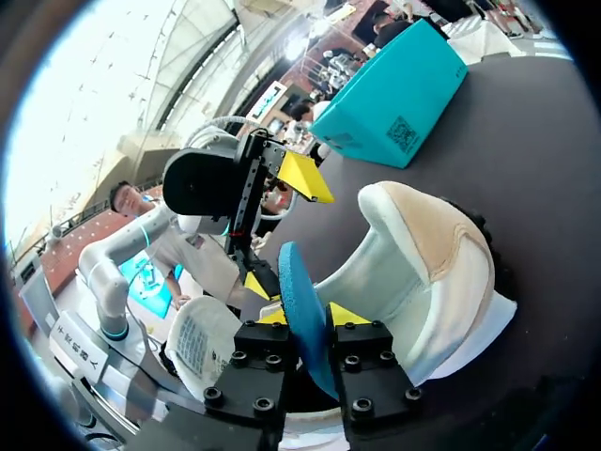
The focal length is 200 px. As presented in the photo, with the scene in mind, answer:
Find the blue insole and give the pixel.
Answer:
(299, 282)

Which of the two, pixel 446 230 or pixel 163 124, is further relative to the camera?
pixel 163 124

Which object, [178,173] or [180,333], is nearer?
[180,333]

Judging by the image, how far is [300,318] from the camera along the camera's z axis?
0.080m

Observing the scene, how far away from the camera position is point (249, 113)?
6019 millimetres

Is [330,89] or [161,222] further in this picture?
[330,89]

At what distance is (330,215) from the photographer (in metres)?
0.436

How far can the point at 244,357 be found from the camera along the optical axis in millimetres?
63

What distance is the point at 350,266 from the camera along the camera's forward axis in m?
0.121

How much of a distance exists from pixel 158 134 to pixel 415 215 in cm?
659.5

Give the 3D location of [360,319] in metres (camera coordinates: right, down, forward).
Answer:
(0.023, 0.044, 0.089)

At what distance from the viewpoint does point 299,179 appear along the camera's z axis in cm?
12.1

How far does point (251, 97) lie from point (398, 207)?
25.673 ft

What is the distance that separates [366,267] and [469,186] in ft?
0.491

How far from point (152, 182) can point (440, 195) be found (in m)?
6.669

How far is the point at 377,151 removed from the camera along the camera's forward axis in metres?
0.300

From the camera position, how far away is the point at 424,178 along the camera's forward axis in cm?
22.4

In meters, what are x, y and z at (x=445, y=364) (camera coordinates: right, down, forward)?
(0.091, 0.092, 0.090)
